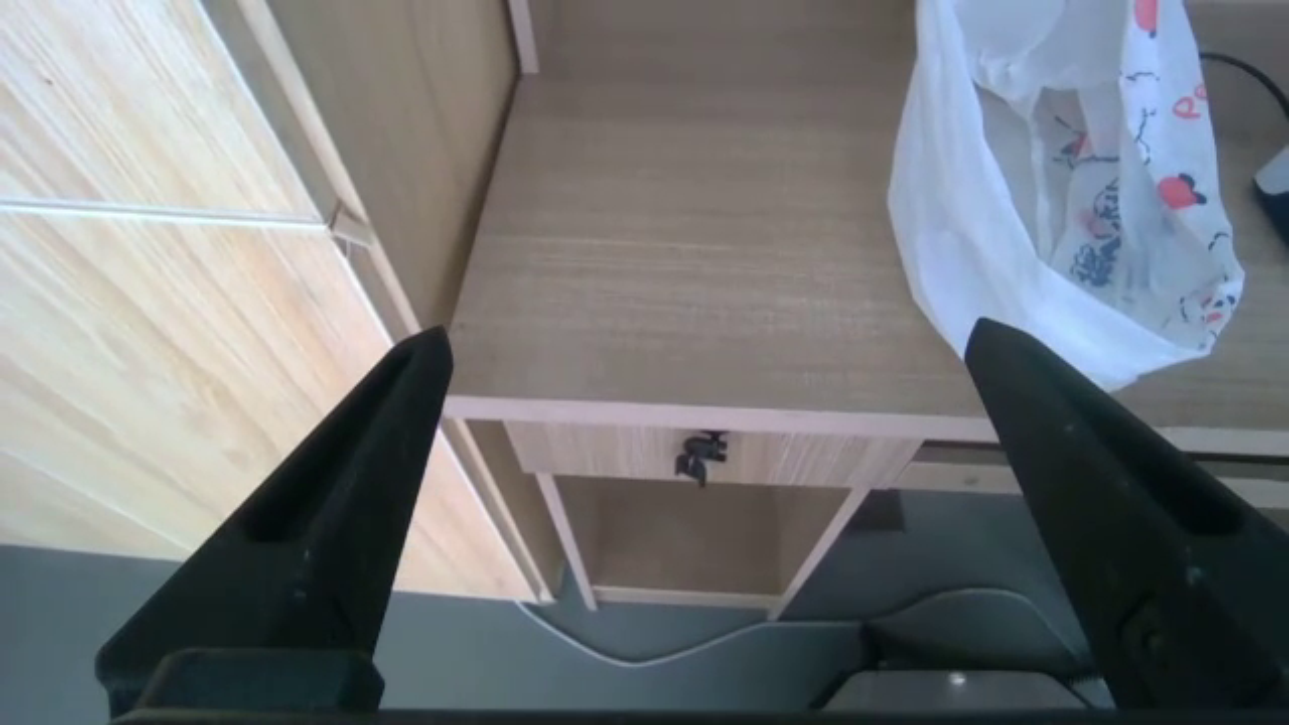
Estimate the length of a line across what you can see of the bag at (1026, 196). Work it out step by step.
Real size: about 20.5 cm
Edge pixels: (889, 196), (1221, 196)
Apparent size = 1221 - 889 = 332 px
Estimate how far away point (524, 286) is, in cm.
45.4
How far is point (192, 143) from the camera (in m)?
0.296
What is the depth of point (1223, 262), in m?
0.390
